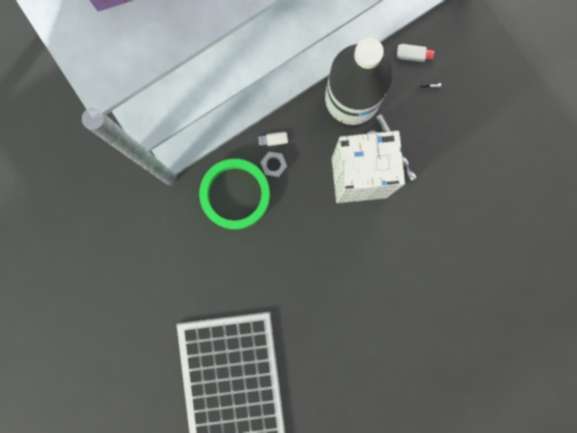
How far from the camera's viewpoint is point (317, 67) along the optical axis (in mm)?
1283

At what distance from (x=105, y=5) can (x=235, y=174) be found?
1.743 ft

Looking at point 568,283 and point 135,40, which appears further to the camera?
point 568,283

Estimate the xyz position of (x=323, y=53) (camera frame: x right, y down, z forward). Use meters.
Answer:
(0.049, -0.230, 1.284)

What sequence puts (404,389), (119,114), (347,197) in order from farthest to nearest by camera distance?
(404,389) > (347,197) > (119,114)

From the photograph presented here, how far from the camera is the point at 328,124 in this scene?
1.292 meters

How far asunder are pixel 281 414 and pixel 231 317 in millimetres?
151

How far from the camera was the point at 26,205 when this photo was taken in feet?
4.217

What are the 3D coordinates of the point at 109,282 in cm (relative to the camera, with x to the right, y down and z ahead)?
(-25.2, 9.3, 127.9)

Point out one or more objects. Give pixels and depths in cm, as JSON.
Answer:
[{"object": "plug", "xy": [414, 53], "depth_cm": 128.7}]

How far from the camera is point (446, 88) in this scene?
4.246 feet

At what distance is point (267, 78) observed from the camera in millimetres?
1282

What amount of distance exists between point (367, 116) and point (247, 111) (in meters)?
0.177

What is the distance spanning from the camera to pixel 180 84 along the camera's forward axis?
1.032 m

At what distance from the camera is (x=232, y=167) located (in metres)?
1.273

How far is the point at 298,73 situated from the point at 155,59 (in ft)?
1.707

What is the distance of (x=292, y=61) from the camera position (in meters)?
1.284

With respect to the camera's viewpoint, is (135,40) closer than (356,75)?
Yes
